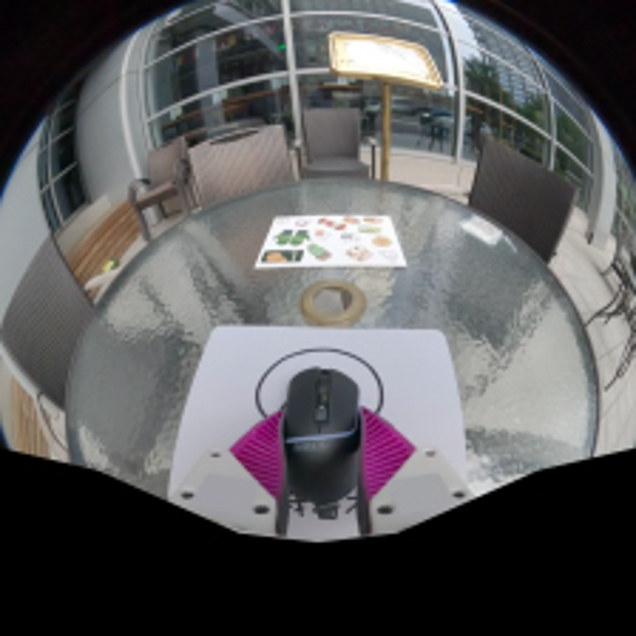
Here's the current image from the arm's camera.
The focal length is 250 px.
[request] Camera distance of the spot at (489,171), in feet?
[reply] 2.4 feet
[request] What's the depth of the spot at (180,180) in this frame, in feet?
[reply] 5.7 feet
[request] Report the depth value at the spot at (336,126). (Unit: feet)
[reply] 5.8 feet
